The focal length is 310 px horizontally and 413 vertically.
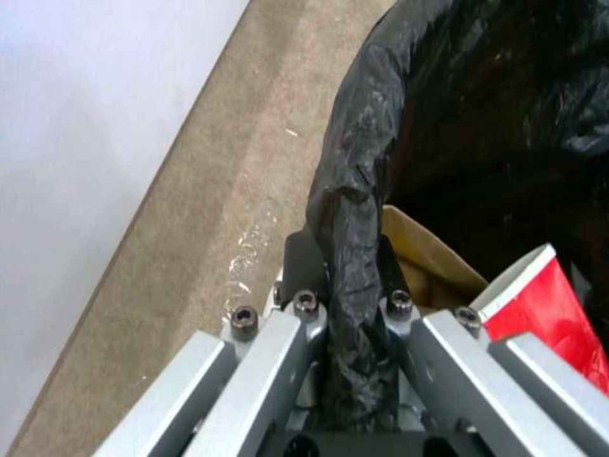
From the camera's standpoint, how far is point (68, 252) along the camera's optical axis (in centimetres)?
42.4

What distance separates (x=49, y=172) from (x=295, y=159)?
40.0 cm

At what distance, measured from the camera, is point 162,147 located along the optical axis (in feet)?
1.91

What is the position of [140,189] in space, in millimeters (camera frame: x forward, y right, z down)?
(547, -287, -52)

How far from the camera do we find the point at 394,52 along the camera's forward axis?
12.2 cm

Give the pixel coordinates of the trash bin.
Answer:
[355, 190]

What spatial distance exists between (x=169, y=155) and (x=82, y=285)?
9.21 inches

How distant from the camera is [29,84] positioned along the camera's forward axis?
12.71 inches

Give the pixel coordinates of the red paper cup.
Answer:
(545, 305)

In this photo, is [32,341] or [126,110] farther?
[126,110]

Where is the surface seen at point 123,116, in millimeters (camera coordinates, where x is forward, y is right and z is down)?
(464, -269, -127)

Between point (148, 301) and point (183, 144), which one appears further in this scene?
point (183, 144)

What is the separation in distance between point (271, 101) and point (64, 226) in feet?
1.42

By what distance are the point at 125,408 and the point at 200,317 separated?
0.14 m

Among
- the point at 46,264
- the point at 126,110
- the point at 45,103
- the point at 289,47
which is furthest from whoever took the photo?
the point at 289,47

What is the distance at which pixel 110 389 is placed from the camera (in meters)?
0.45

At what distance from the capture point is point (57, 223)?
0.40 meters

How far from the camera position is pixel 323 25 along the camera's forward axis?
0.82 m

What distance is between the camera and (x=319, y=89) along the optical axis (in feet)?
2.39
